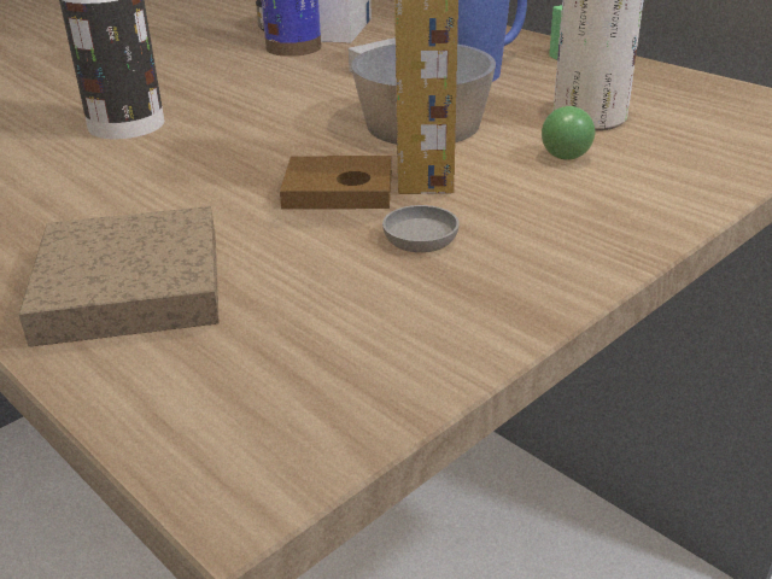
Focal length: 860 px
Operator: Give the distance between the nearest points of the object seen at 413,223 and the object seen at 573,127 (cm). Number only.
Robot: 13.2
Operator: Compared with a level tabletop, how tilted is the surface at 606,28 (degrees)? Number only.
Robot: 90
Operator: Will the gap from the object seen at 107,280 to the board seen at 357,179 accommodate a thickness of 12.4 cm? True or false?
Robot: False.
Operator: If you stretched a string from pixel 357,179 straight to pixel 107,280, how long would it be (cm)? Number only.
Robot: 22.2
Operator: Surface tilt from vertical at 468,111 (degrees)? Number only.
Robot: 13
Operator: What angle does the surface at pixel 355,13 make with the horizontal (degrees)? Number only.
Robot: 90
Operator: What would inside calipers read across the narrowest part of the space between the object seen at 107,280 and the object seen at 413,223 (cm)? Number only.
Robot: 11.5
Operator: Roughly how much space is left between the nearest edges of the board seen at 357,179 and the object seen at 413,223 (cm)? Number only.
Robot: 2.3
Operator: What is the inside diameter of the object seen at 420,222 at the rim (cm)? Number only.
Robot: 4.9
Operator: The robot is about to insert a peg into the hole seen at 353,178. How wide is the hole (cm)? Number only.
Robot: 2.6
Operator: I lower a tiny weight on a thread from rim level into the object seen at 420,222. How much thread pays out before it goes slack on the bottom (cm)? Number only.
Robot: 0.9
